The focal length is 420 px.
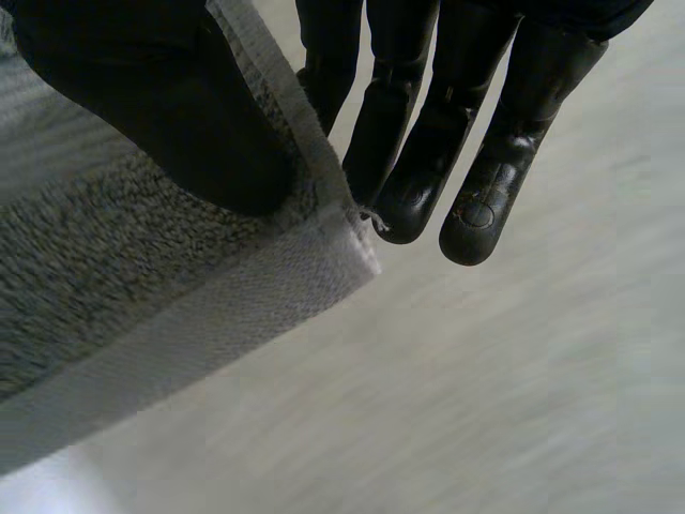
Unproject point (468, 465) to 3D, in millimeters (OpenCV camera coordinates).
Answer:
(175, 287, 567)

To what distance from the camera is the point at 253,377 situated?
0.544 m

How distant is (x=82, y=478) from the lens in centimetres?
52.4

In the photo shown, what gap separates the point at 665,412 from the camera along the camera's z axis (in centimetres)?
58.4

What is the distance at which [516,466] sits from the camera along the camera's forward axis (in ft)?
1.877

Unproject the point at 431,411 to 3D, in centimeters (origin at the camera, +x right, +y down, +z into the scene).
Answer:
(12.5, 21.2, 56.3)

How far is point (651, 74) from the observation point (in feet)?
1.920

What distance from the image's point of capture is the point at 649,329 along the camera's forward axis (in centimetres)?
58.5

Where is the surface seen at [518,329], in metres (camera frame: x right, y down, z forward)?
(0.245, 0.103, 0.571)

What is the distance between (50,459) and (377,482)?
1.348 feet

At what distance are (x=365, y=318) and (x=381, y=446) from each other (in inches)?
6.75

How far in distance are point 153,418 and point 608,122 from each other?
72.7 cm

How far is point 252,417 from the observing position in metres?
0.544

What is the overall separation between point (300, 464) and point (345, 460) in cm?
5.9

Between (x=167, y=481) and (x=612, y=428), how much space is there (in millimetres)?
604

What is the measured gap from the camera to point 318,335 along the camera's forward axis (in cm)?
55.1

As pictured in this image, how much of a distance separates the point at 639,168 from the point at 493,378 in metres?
0.357

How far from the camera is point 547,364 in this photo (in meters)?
0.575
